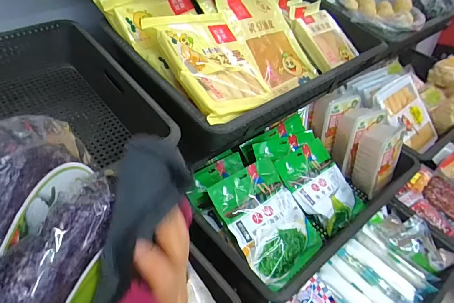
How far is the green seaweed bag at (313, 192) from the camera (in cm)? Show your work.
Endpoints: (294, 150), (346, 224)
True size ≈ 22.7 cm
Size in pixels = √((346 - 294)² + (224 - 150)²) = 90 px
Focal length ≈ 330 px
Depth = focal length × true size / size in pixels = 330 × 22.7 / 90 = 83.2 cm
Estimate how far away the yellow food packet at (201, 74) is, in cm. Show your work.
Endpoints: (155, 17), (227, 122)
True size ≈ 25.0 cm
Size in pixels = √((227 - 155)² + (122 - 17)²) = 127 px
Depth = focal length × true size / size in pixels = 330 × 25.0 / 127 = 65.0 cm
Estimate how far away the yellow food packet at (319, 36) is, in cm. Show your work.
Endpoints: (298, 2), (341, 64)
True size ≈ 19.4 cm
Size in pixels = √((341 - 298)² + (64 - 2)²) = 75 px
Depth = focal length × true size / size in pixels = 330 × 19.4 / 75 = 85.4 cm
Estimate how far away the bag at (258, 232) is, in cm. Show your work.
Endpoints: (235, 172), (296, 274)
True size ≈ 24.7 cm
Size in pixels = √((296 - 235)² + (274 - 172)²) = 119 px
Depth = focal length × true size / size in pixels = 330 × 24.7 / 119 = 68.5 cm
